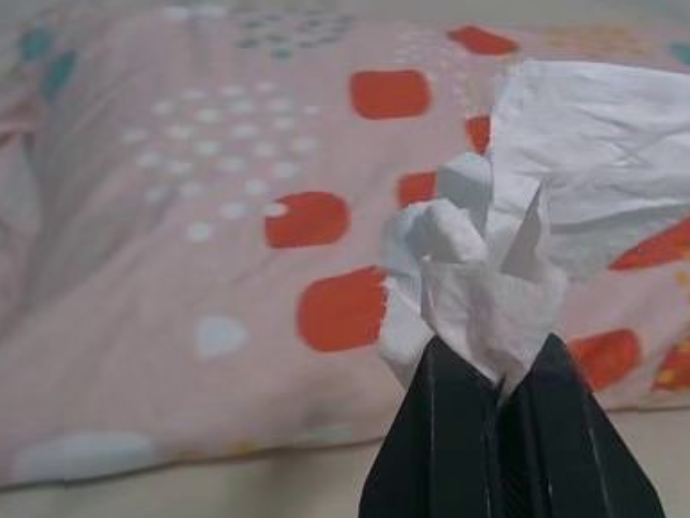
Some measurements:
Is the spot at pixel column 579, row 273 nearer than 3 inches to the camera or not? No
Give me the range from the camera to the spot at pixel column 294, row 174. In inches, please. 16.6 inches
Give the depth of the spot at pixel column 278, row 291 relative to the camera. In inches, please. 15.1 inches
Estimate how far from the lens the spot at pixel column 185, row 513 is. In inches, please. 16.0 inches
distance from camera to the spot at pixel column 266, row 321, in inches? 14.9 inches
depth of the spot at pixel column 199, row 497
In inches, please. 16.3 inches
